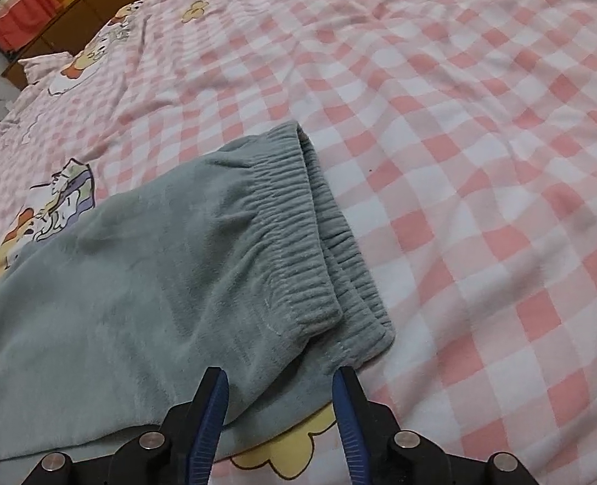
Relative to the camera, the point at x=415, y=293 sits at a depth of 0.123 meters.
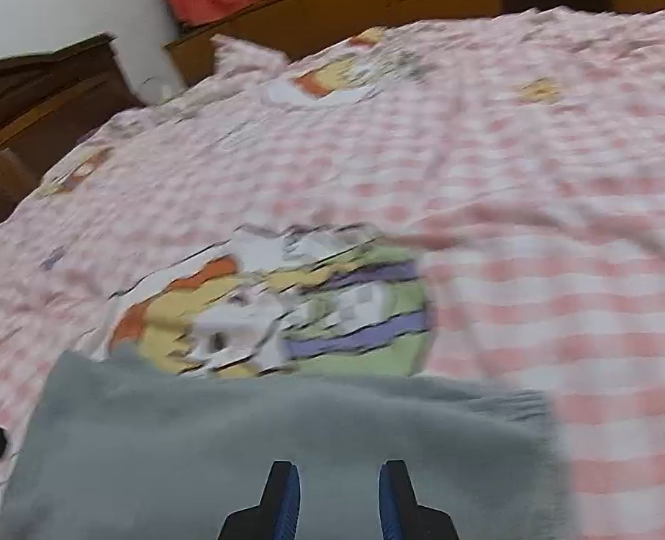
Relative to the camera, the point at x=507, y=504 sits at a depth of 0.137 meters.
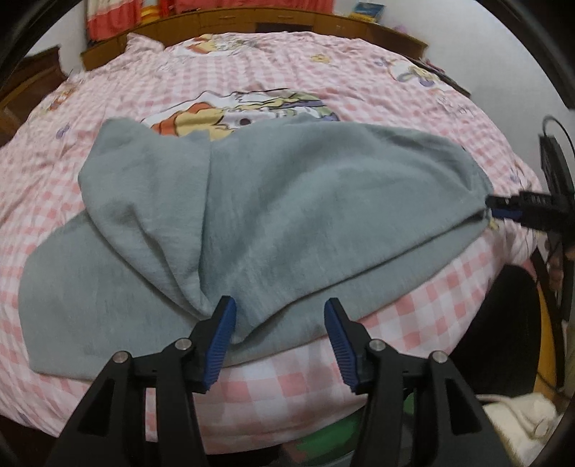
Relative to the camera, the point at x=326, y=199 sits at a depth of 0.177 meters.
